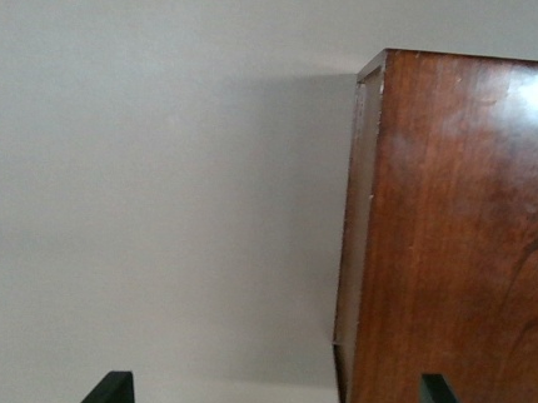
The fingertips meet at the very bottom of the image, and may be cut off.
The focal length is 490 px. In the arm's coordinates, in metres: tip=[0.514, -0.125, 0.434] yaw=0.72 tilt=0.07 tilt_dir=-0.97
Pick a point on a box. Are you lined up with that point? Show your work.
Box: at (517, 248)
Where the gripper would land: (301, 210)
Gap right in the image ≈ 0.178 m
Gap up in the image ≈ -0.003 m
Image right, in the arm's axes = (cos(yaw), sin(yaw)) = (cos(0.72), sin(0.72)) = (0.752, 0.659)
Image up, in the arm's axes = (-sin(yaw), cos(yaw)) = (-0.659, 0.752)
Move = gap right * image right + gap up * image up = 0.178 * (0.752, 0.659) + (-0.003) * (-0.659, 0.752) = (0.136, 0.115) m
New position = tip + move = (0.514, -0.125) + (0.136, 0.115) = (0.650, -0.010) m
Distance to move = sqrt(0.136^2 + 0.115^2) = 0.178 m
Lined up (within 0.02 m)? 0.178 >= 0.02, so no
